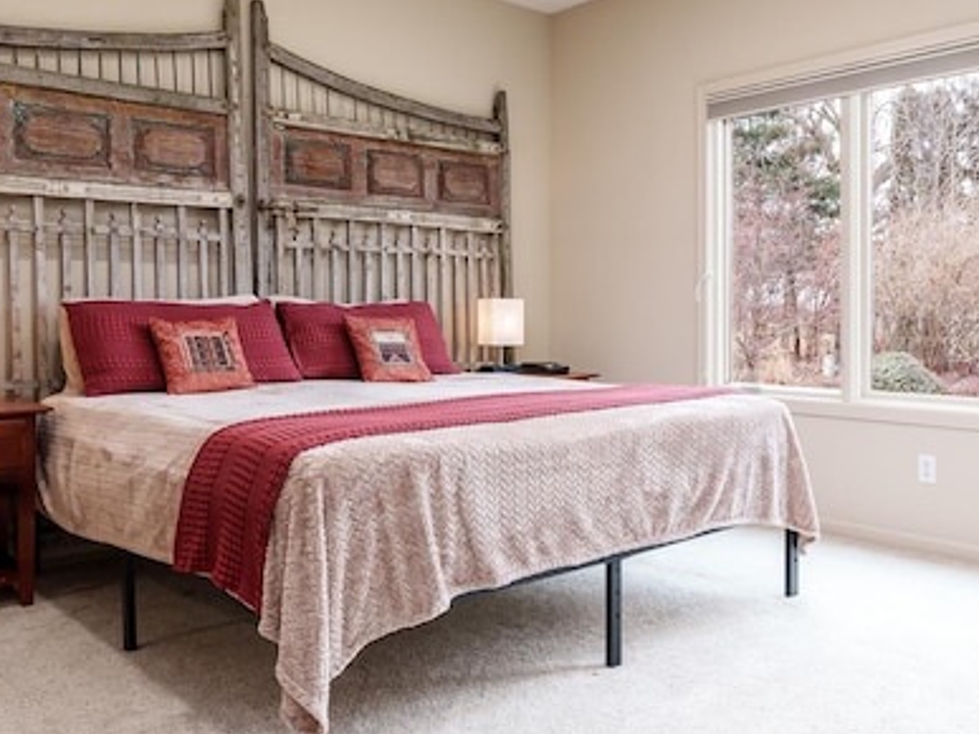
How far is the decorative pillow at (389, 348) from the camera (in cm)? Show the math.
Edge pixels: (346, 317), (431, 379)
Actual size ≈ 43.8 cm
Apparent size = √((431 - 346)² + (379 - 317)²) = 105 px
Focal length ≈ 920 px
Depth = focal length × actual size / apparent size = 920 × 43.8 / 105 = 383.8 cm
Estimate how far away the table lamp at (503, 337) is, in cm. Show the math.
Edge pixels: (501, 297), (501, 368)
Actual size ≈ 36.3 cm
Apparent size = 368 - 297 = 71 px
Depth = focal length × actual size / apparent size = 920 × 36.3 / 71 = 470.4 cm
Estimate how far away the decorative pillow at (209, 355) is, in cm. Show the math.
Edge pixels: (151, 320), (254, 384)
Actual size ≈ 43.3 cm
Apparent size = √((254 - 151)² + (384 - 320)²) = 121 px
Depth = focal length × actual size / apparent size = 920 × 43.3 / 121 = 329.2 cm
